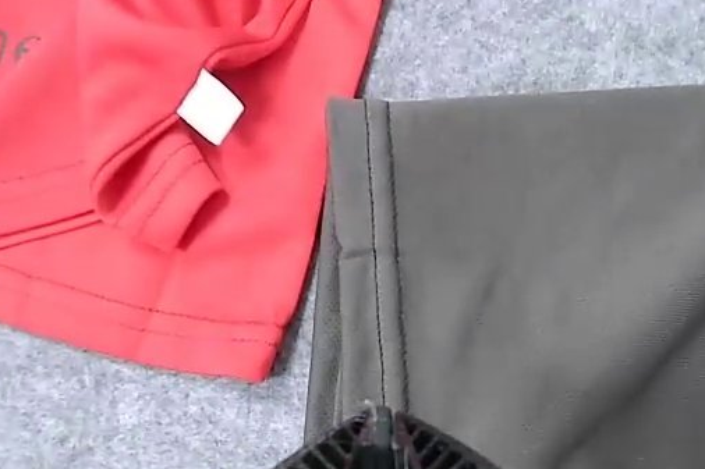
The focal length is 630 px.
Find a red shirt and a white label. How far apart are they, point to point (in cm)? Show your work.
Red shirt: pixel (124, 130), depth ≈ 18.9 cm
White label: pixel (209, 107), depth ≈ 19.0 cm
Offset across the image ≈ 2.6 cm
Depth offset = 19.0 - 18.9 = 0.1 cm
Total distance = √(offset across the image² + depth offset²) = √(2.6² + 0.1²) = 2.6 cm
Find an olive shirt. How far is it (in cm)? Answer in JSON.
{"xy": [612, 338], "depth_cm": 18.1}
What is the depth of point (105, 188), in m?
0.189
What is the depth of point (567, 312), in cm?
18.5
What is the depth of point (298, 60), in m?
0.203
